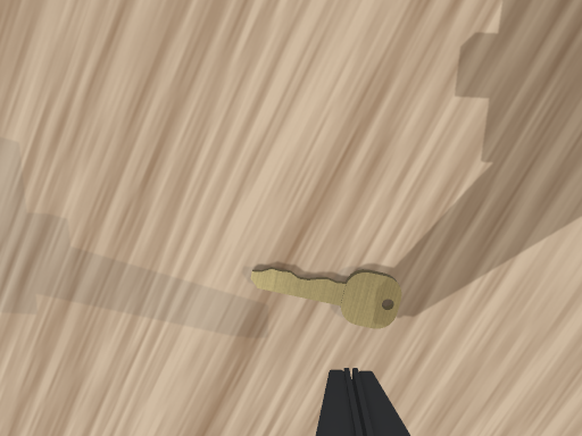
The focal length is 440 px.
how far sideways is point (285, 428) from the tool tip
Left: 2.0 cm.
Does the end effector need a leftward or rightward shift to align with point (410, 191)?
Right.
What's the depth of the key in this frame?
14.8 cm.
Shift needed to aim at point (560, 426), excluding any forward motion?
Right: 7.9 cm and down: 3.1 cm.
What is the depth gap between the gripper fingertips and point (410, 191), along the approach direction only?
2.6 cm.
Estimate depth: point (560, 426).
15.8 cm.
Distance from the jaw tips to point (285, 428) along the approach axis?
2.6 cm.
So if I just push forward from here, do I pass within 3 cm of the key? (Y/N)
Y.
